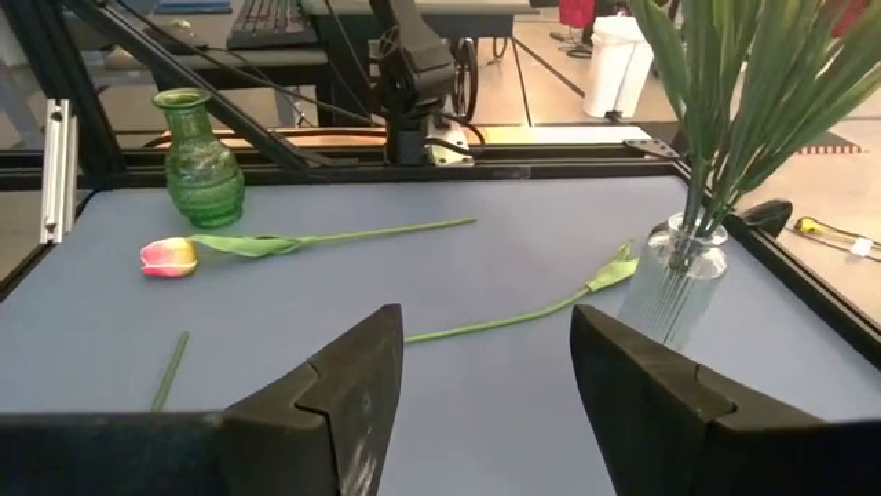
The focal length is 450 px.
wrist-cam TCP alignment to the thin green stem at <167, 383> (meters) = left 0.213, down 0.147
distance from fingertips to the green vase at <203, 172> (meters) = 0.425
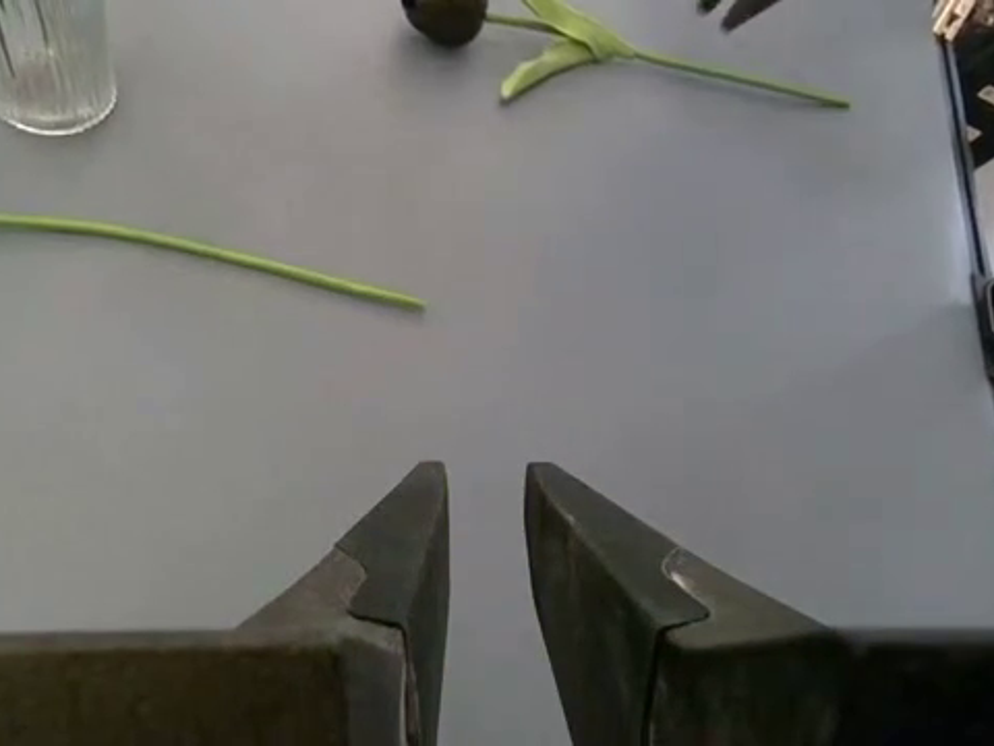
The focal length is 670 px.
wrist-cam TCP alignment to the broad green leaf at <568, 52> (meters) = right 0.074, up 0.103
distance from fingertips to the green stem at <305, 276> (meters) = 0.194
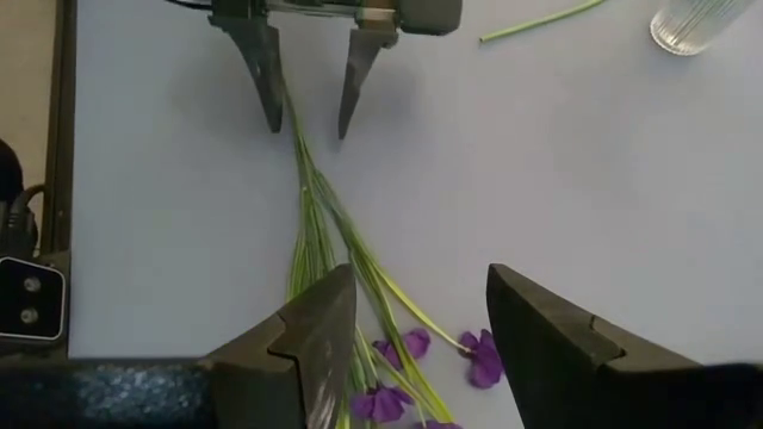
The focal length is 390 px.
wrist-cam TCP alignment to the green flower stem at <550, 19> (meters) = right 0.138, up 0.102
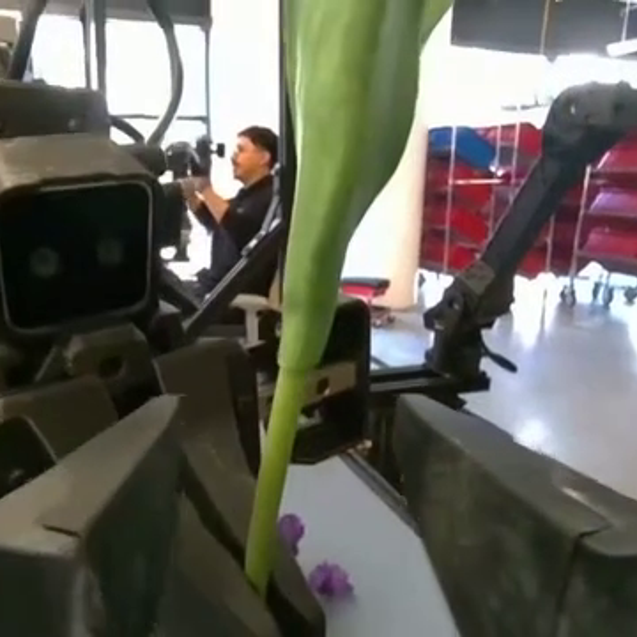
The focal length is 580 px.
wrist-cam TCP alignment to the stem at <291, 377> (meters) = right 0.000, up 0.009
